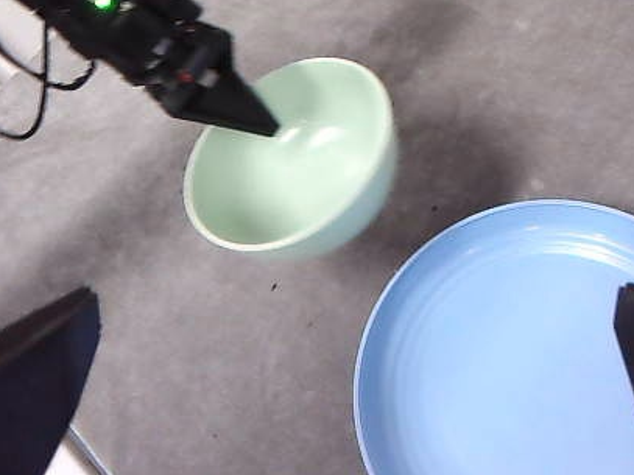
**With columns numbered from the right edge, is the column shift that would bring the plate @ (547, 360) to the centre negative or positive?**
positive

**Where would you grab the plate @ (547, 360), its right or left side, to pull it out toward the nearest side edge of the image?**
right

